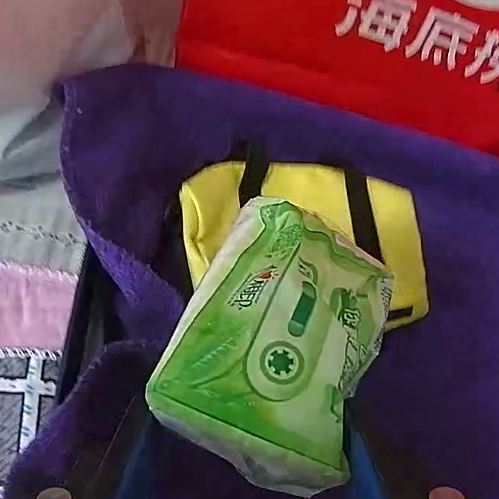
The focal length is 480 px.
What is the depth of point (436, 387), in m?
0.192
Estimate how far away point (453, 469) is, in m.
0.176
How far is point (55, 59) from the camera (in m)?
0.155
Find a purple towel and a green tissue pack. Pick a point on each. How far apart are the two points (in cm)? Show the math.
Purple towel: pixel (493, 419), depth ≈ 19.2 cm
Green tissue pack: pixel (279, 332), depth ≈ 11.3 cm
Offset across the image ≈ 11.7 cm
Depth offset = 19.2 − 11.3 = 7.9 cm
Total distance = √(offset across the image² + depth offset²) = √(11.7² + 7.9²) = 14.1 cm
